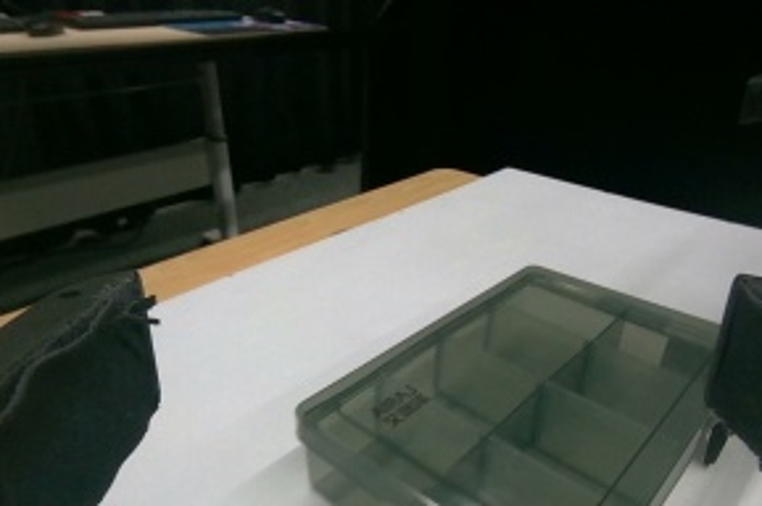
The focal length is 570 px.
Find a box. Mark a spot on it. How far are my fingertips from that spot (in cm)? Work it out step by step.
Where the fingertips would meet: pixel (415, 291), depth ≈ 10.8 cm
Box: pixel (499, 441), depth ≈ 23.6 cm
Forward = object depth - fingertip depth = 23.6 - 10.8 = 12.8 cm
Right of the fingertips ≈ 4.0 cm
Down from the fingertips ≈ 5.6 cm
Straight-line distance = sqrt(forward^2 + right^2 + down^2) = sqrt(12.8^2 + 4.0^2 + 5.6^2) = 14.5 cm
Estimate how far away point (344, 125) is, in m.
2.64
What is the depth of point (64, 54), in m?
1.01
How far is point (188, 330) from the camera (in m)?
0.38
